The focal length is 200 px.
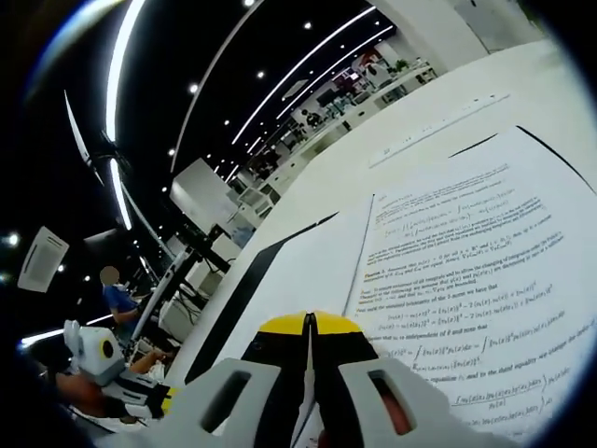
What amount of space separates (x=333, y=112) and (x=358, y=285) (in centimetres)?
582.6

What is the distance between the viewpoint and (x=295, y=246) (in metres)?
0.295

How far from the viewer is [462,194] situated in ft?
0.371

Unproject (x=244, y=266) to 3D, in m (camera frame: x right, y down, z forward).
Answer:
(-0.142, 0.090, 0.440)

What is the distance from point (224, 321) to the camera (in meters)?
0.285

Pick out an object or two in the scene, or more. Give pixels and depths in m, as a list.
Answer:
- printed page (467, 271): 0.077 m

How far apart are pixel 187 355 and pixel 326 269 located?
0.358 meters

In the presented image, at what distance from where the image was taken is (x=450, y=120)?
21.3cm

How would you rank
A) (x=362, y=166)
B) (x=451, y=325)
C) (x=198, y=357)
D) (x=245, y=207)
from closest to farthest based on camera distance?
1. (x=451, y=325)
2. (x=198, y=357)
3. (x=362, y=166)
4. (x=245, y=207)

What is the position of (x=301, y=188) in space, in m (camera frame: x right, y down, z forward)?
(-0.012, -0.128, 0.622)

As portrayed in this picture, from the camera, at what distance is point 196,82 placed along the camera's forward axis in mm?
2062

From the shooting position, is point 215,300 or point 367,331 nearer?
point 367,331

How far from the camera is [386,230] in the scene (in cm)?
15.9

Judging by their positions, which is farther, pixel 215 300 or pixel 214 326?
pixel 215 300

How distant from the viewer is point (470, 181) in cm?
11.2

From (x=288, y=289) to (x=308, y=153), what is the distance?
8.783ft

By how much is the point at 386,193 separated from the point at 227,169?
19.275 feet

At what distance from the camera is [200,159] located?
4.376m
